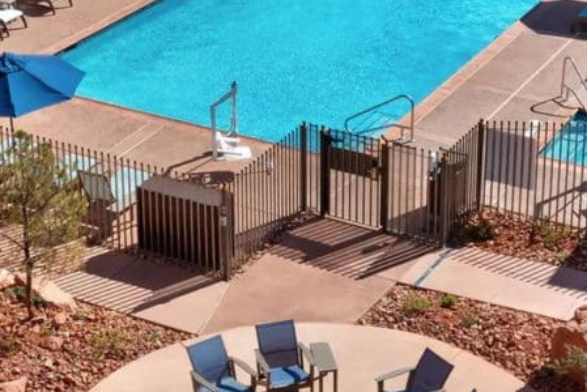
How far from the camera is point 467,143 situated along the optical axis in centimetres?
2086

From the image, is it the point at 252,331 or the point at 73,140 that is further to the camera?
the point at 73,140

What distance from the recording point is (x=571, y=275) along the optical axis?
1954cm

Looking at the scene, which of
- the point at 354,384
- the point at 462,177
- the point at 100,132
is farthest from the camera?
the point at 100,132

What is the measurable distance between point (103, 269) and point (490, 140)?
6347 millimetres

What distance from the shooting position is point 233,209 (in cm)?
1969

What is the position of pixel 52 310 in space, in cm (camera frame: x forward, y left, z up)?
(1866, 307, -146)

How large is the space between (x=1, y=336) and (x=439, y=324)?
5.43 m

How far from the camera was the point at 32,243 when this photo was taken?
1833 cm

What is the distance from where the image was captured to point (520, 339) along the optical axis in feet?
58.9

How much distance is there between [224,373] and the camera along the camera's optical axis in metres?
16.7

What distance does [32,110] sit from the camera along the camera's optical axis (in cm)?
2091

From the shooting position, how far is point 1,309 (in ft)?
61.0

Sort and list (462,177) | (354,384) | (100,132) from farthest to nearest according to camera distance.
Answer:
1. (100,132)
2. (462,177)
3. (354,384)

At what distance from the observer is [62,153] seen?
2185 cm

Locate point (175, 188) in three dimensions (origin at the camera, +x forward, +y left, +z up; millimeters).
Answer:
(19939, 1611, 100)

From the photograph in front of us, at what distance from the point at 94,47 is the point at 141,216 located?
9770 millimetres

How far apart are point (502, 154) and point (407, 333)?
190 inches

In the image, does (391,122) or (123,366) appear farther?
(391,122)

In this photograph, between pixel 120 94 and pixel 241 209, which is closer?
pixel 241 209

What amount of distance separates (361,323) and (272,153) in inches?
146

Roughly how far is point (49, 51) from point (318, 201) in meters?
8.69

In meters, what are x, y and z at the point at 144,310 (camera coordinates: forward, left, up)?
(18.82, 1.92, -1.47)
